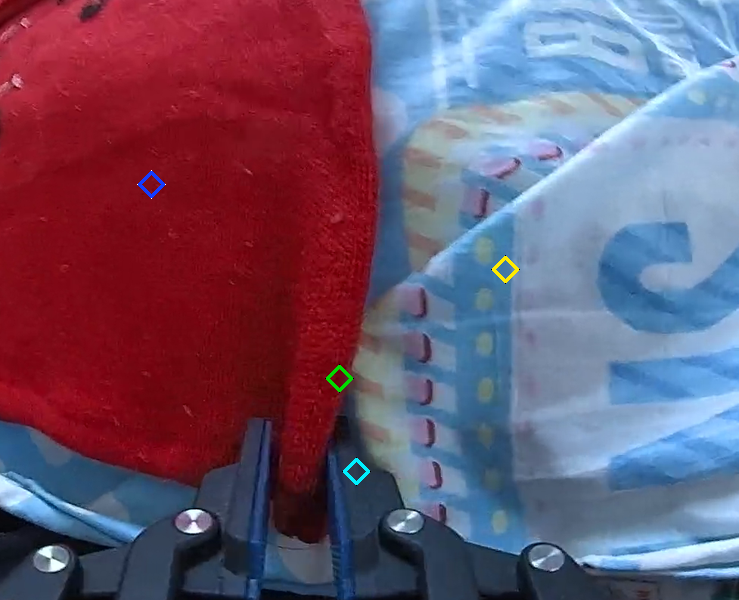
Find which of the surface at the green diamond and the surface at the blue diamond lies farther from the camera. the surface at the blue diamond
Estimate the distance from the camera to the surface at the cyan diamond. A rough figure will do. 0.09 meters
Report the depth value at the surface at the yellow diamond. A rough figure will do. 0.11 meters
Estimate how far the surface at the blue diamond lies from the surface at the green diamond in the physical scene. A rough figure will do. 0.09 meters
